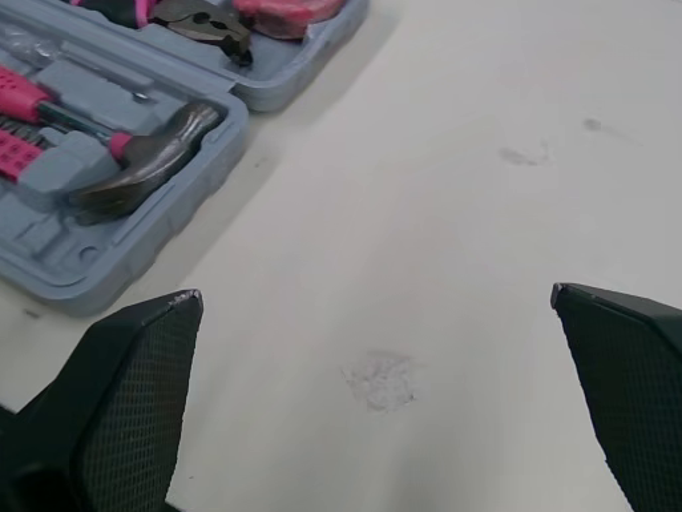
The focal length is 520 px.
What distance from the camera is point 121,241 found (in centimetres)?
19.7

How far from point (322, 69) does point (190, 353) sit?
221mm

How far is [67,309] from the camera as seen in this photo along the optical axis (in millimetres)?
191

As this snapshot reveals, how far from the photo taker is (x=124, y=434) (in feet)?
0.22

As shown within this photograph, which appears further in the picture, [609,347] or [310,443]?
[310,443]

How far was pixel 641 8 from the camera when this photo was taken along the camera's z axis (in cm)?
33.9

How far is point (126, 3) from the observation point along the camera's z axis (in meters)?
0.27

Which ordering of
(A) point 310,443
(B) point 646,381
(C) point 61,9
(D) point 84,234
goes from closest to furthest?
1. (B) point 646,381
2. (A) point 310,443
3. (D) point 84,234
4. (C) point 61,9

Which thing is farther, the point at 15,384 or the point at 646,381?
the point at 15,384

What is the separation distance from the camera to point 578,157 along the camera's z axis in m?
0.26

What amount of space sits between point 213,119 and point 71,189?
6.9 centimetres

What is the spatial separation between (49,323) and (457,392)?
15.5cm

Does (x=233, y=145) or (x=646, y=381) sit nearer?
(x=646, y=381)

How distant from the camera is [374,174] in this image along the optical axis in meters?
0.24

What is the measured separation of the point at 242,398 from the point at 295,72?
0.515 feet

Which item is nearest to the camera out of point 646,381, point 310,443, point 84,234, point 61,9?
point 646,381

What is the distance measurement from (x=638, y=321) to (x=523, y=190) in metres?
0.18

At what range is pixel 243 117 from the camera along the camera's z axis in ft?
0.77

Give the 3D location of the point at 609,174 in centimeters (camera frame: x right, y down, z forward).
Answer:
(13.0, -3.9, 25.6)

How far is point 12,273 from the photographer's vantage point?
193 millimetres

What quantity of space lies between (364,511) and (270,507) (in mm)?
31

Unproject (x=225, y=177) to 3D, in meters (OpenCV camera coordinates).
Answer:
(-0.052, -0.036, 0.237)

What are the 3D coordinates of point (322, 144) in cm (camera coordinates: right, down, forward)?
(-0.9, -5.4, 25.2)
